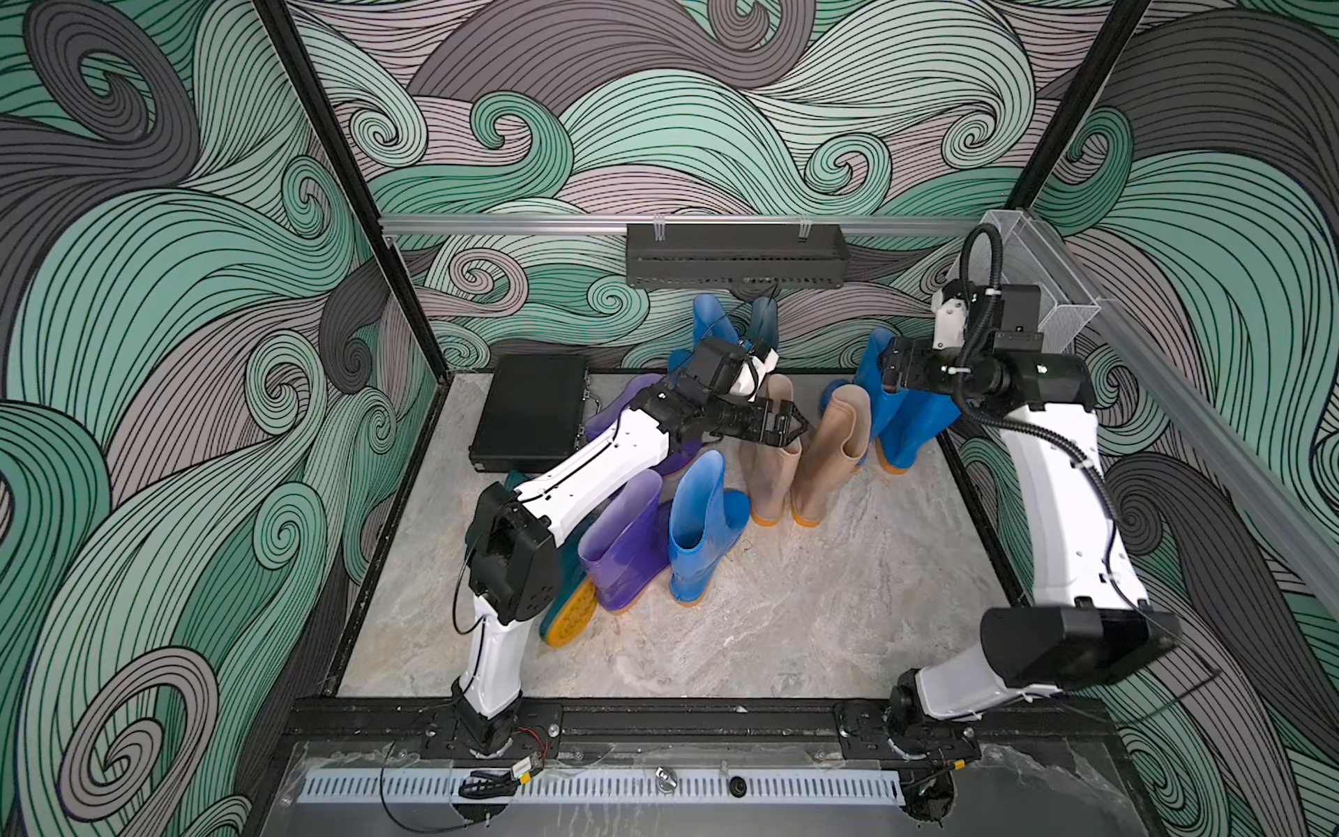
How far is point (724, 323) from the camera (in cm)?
95.3
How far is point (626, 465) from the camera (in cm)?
56.5
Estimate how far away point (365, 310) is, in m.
0.971
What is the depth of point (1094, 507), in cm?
43.6
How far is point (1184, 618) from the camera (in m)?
0.661
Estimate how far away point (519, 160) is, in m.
0.901
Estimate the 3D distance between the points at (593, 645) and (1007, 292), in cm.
75.9
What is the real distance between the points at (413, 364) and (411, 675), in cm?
65.5
